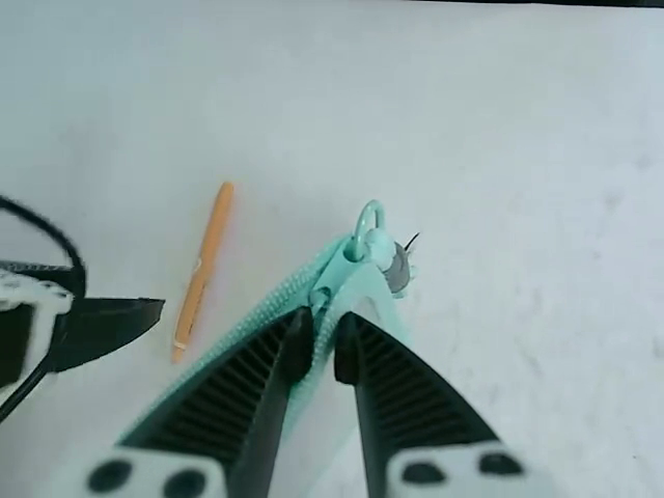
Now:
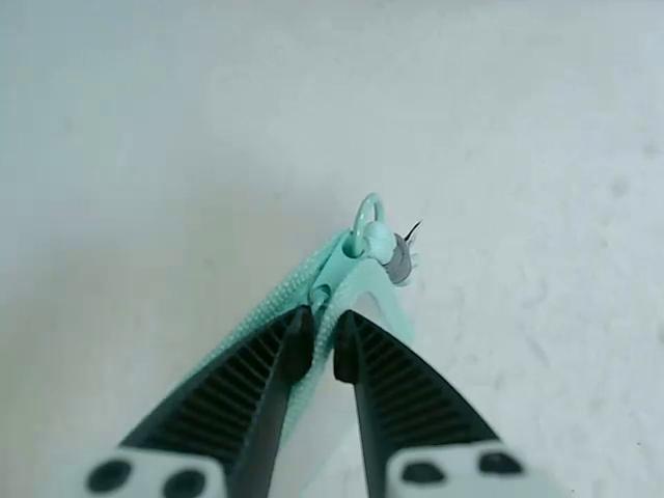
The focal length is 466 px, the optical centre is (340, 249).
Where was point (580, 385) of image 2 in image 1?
[575, 398]
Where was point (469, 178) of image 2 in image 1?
[464, 191]
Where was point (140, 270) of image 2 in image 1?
[138, 281]
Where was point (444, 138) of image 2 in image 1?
[440, 151]
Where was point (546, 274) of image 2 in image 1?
[541, 287]
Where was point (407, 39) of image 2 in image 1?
[403, 54]
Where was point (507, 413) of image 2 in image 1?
[503, 426]
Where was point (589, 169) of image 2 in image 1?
[584, 182]
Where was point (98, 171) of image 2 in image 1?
[97, 183]
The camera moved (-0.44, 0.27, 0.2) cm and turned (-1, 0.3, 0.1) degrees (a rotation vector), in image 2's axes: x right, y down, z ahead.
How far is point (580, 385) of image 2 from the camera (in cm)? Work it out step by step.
Same point in image 1: (575, 398)
Lens distortion: small
Corrected for the turn = (575, 398) rotated by (1, -0.3, -0.1) degrees = (571, 388)
Parallax in x = 571 − 580 = -9 px, too small to triangulate
Estimated depth ≈ 28.5 cm
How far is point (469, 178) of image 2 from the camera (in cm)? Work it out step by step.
Same point in image 1: (464, 191)
Lens distortion: small
Corrected for the turn = (464, 191) rotated by (1, -0.3, -0.1) degrees = (462, 183)
Parallax in x = 462 − 469 = -7 px, too small to triangulate
Estimated depth ≈ 32.0 cm
